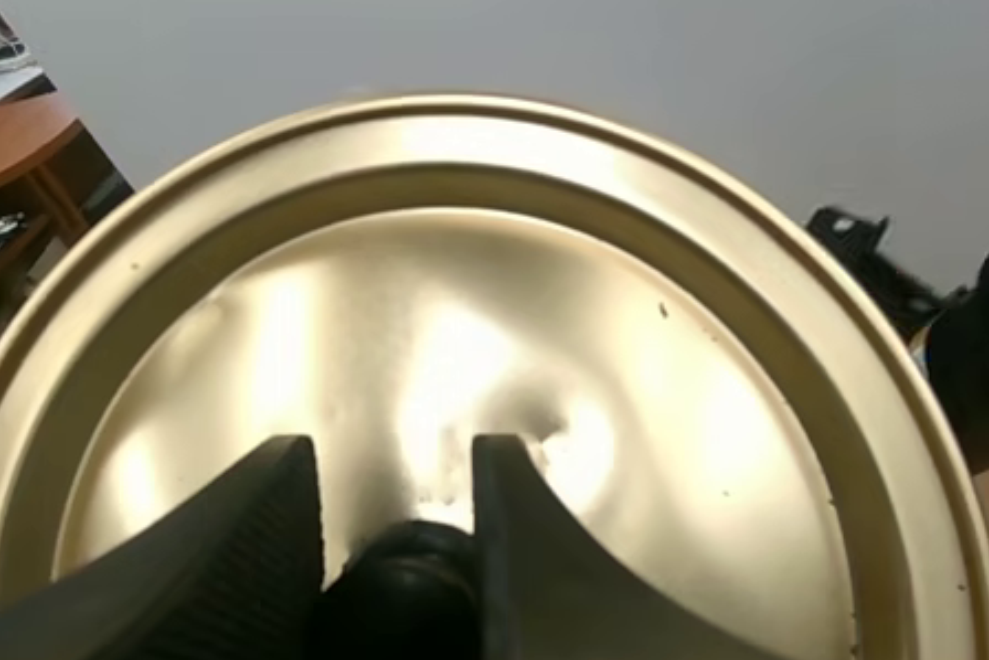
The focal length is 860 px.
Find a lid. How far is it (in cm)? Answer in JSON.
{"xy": [391, 279], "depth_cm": 15.1}
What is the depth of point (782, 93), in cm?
45.5
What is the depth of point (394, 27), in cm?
47.9
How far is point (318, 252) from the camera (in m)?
0.15
